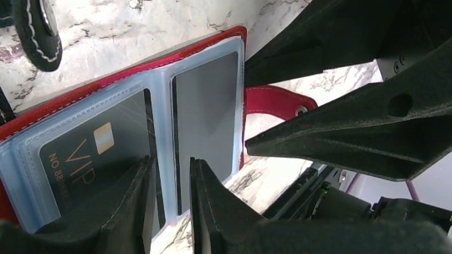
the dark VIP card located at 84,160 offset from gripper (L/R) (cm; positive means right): -3
